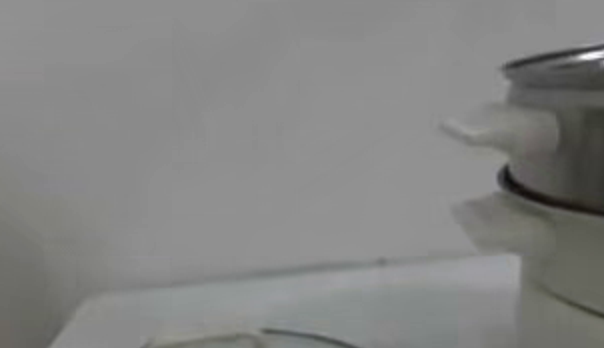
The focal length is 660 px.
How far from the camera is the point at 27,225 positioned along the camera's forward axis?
75.3cm

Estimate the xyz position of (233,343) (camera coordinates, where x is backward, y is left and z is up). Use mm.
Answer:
(-503, 54, -131)

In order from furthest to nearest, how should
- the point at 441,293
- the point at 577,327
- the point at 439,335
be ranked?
the point at 441,293 → the point at 439,335 → the point at 577,327

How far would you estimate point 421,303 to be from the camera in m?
0.65

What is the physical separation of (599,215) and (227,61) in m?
0.46

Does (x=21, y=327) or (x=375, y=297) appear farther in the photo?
(x=21, y=327)

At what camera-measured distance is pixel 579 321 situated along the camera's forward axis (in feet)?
1.29

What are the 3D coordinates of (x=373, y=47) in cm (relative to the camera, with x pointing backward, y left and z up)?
(-73.6, -7.0, 13.1)

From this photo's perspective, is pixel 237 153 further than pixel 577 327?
Yes

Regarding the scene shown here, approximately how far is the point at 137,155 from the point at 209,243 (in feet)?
0.43

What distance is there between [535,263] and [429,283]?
0.29 metres

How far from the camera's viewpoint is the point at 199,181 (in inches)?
29.65

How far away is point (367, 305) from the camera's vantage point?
0.66 meters

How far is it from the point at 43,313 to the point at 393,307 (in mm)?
430

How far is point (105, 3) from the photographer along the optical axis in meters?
0.72

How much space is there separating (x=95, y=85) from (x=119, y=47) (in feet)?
0.17

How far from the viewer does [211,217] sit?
0.76 m

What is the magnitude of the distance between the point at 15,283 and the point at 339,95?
0.45 m

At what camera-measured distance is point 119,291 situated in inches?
29.83

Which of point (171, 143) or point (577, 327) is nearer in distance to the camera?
point (577, 327)

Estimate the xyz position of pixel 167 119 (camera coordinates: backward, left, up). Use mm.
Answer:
(-740, 154, 62)

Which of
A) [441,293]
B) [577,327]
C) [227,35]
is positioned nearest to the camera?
[577,327]

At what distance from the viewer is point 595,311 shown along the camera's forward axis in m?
0.39
